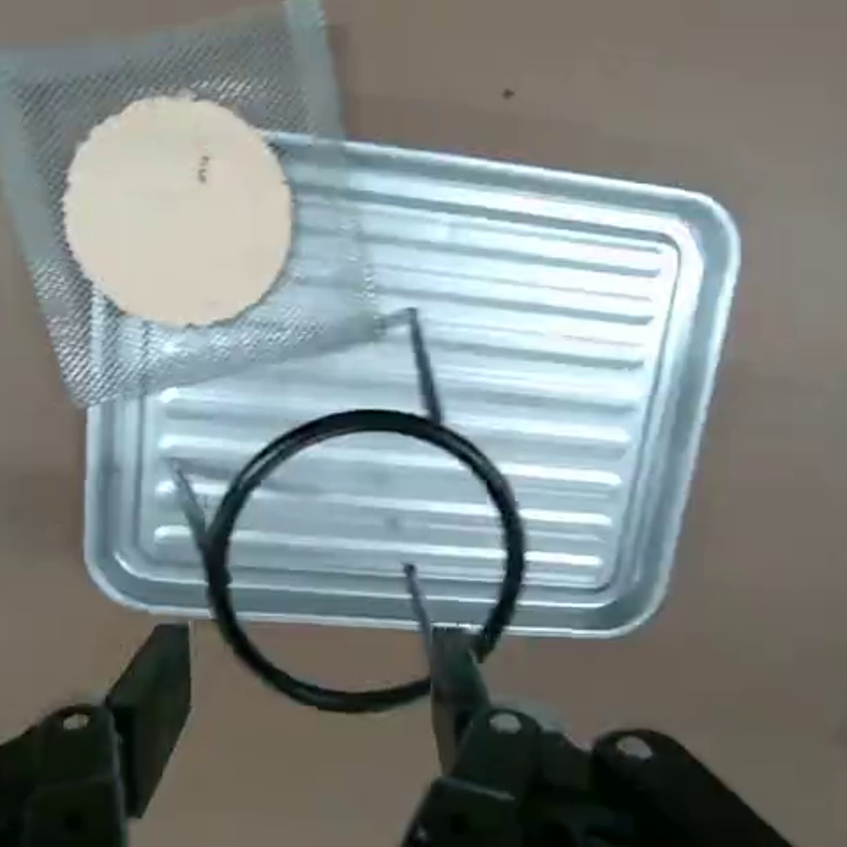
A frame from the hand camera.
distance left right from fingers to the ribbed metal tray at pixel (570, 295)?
100 mm to the right

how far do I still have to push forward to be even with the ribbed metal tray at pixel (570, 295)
149 mm

